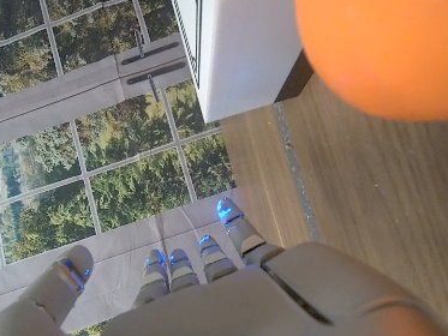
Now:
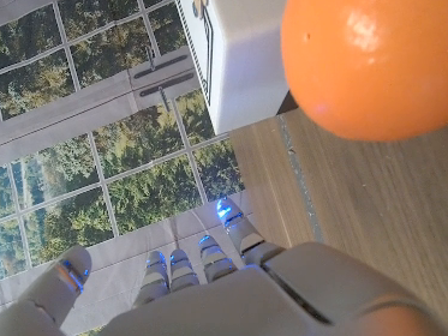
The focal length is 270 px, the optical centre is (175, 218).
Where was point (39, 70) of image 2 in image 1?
[18, 51]
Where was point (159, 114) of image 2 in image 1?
[147, 104]
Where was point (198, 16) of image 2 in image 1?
out of view
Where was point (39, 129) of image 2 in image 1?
[17, 114]
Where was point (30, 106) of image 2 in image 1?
[8, 90]
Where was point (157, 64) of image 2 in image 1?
[147, 50]
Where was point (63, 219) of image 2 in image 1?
[40, 213]
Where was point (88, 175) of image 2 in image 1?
[69, 167]
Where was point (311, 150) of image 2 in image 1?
[312, 144]
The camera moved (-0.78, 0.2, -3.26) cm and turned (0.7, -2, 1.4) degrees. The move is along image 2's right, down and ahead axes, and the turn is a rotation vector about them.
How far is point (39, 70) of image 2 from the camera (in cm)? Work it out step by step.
Match in image 1: (18, 51)
Lens distortion: small, but non-square pixels can throw off triangulation
Depth by eye ≈ 62.8 cm
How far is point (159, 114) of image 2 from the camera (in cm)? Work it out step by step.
Match in image 1: (147, 104)
Lens distortion: small, but non-square pixels can throw off triangulation
Depth by eye ≈ 58.1 cm
